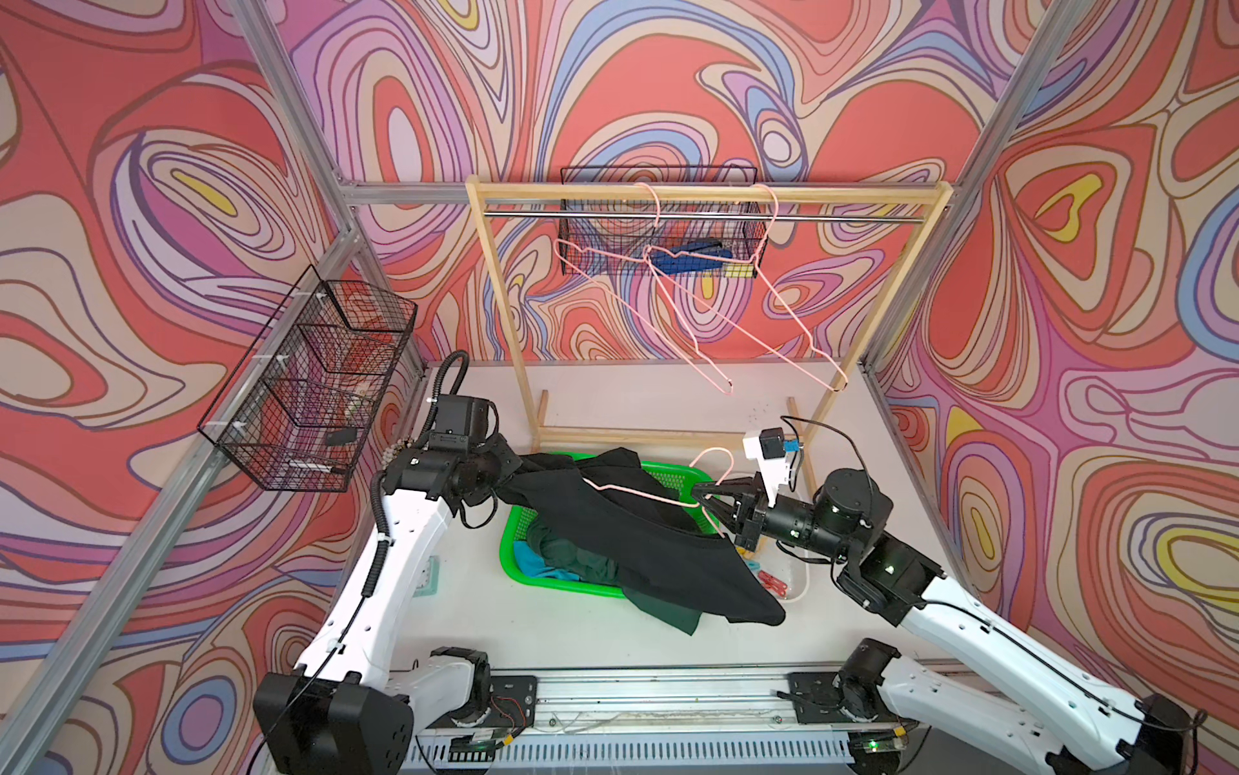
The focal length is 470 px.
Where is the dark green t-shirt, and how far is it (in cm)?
(555, 553), 77.9 cm
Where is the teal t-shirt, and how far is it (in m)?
(533, 564), 0.800 m
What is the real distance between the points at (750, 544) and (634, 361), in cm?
75.4
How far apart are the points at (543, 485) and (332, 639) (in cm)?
34.1
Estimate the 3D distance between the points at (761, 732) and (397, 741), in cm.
55.9
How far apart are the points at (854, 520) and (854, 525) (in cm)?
1.0
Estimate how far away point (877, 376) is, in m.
1.26
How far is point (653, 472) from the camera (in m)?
0.93
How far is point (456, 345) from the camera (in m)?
1.23
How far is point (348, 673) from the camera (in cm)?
38.8
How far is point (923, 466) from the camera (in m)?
1.07
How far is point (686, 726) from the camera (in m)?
0.74
